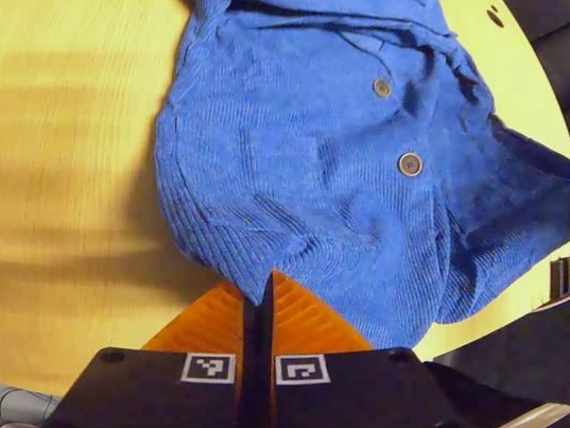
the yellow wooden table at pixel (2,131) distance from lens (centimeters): 22.5
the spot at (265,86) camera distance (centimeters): 29.7
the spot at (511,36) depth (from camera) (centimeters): 52.5
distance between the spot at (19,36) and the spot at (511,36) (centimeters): 87.7
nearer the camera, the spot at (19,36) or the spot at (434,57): spot at (19,36)
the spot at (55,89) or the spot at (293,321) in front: spot at (293,321)
